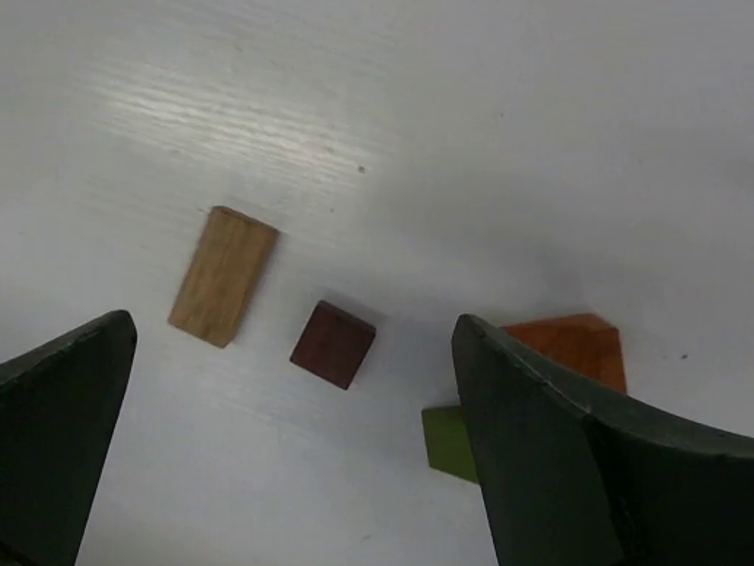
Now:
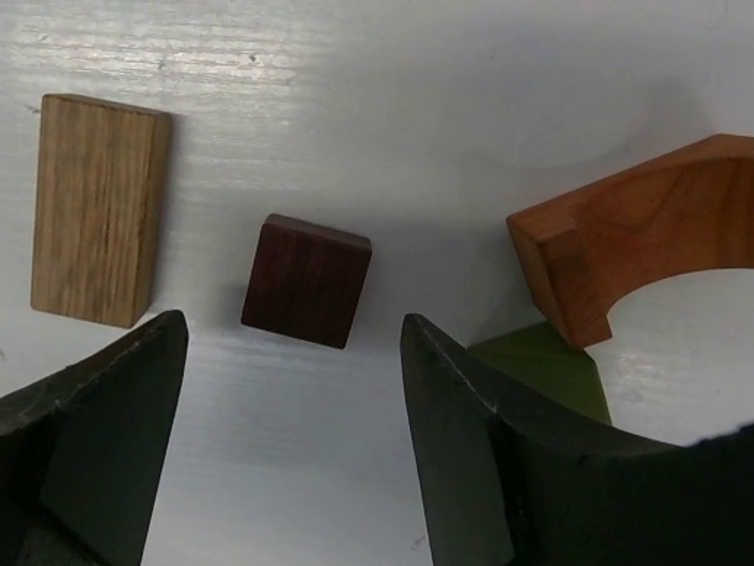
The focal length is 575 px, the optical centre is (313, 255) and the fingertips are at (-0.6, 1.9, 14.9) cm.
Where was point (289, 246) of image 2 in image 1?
[328, 321]
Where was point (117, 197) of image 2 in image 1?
[237, 271]
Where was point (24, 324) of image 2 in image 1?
[154, 331]
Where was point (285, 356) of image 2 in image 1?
[310, 389]
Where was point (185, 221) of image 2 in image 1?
[270, 292]
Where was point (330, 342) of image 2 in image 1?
[339, 384]
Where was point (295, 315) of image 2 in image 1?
[322, 363]
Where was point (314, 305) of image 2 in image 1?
[335, 359]
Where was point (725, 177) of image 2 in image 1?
[579, 338]
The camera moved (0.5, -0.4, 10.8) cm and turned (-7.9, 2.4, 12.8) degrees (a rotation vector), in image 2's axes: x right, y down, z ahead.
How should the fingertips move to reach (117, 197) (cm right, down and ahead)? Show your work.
In image 1: (237, 271)
Lens distortion: small
Corrected for the turn = (237, 271) rotated by (7.9, -2.4, -12.8) degrees = (209, 211)
Parallax in x = 209 - 117 = 92 px
Pixels from centre = 209 - 313 = -104 px
Depth = (focal length × move right - pixels from centre × move ahead) / parallax = (575 × 0.5 - (-104) × 10.8) / 92 = (287.5 - (-1123.2)) / 92 = 1410.7 / 92 = 15.3 cm
Right of the camera = (x - centre x) × depth / focal length = (117 - 313) × 15.3 / 575 = -5.2 cm
Down from the camera = (y - centre y) × depth / focal length = (197 - 255) × 15.3 / 575 = -1.5 cm
Offset = (right, down, depth) - fingertips = (-5.2, -1.5, 15.3) - (-0.6, 1.9, 14.9) = (-4.6, -3.4, 0.4) cm
Between the fingers? no
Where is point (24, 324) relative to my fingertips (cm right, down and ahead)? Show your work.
In image 1: (154, 331)
Lens distortion: small
Corrected for the turn = (154, 331) rotated by (7.9, -2.4, -12.8) degrees = (142, 288)
Parallax in x = 142 - 24 = 118 px
Pixels from centre = 142 - 313 = -171 px
Depth = (focal length × move right - pixels from centre × move ahead) / parallax = (575 × 0.5 - (-171) × 10.8) / 118 = (287.5 - (-1846.8)) / 118 = 2134.3 / 118 = 18.1 cm
Right of the camera = (x - centre x) × depth / focal length = (24 - 313) × 18.1 / 575 = -9.1 cm
Down from the camera = (y - centre y) × depth / focal length = (324 - 255) × 18.1 / 575 = 2.2 cm
Offset = (right, down, depth) - fingertips = (-9.1, 2.2, 18.1) - (-0.6, 1.9, 14.9) = (-8.5, 0.3, 3.2) cm
Between the fingers? no
